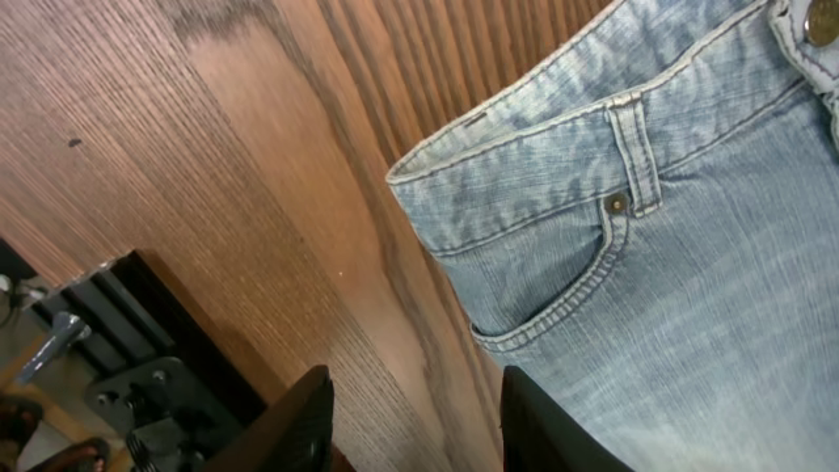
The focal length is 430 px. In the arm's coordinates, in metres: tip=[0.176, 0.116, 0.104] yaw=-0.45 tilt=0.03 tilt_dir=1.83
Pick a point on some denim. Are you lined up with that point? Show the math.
Denim: at (657, 303)
Going straight down, the gripper lands at: (423, 220)
Offset right in the picture ≈ 0.119 m
Offset up in the picture ≈ -0.049 m
Picture right, in the arm's axes = (cos(yaw), sin(yaw)) = (cos(-0.45), sin(-0.45)) = (0.900, -0.435)
Picture up, in the arm's axes = (-sin(yaw), cos(yaw)) = (0.435, 0.900)
Move = offset right × picture right + offset up × picture up = 0.119 × (0.900, -0.435) + (-0.049) × (0.435, 0.900) = (0.086, -0.096) m
New position = tip + move = (0.176, 0.116) + (0.086, -0.096) = (0.262, 0.020) m
Length of the move = √(0.086² + (-0.096)²) = 0.129 m
Lined up (within 0.02 m)? 0.129 ≥ 0.02, so no
